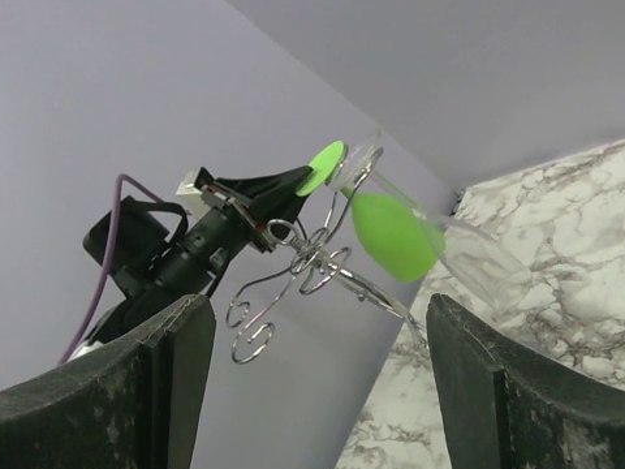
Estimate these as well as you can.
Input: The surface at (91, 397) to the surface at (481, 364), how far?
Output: 6.5 cm.
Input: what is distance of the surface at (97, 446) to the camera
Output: 8.0 cm.
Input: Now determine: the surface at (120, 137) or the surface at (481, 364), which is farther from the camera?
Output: The surface at (120, 137).
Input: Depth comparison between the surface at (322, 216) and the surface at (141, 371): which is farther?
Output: The surface at (322, 216).
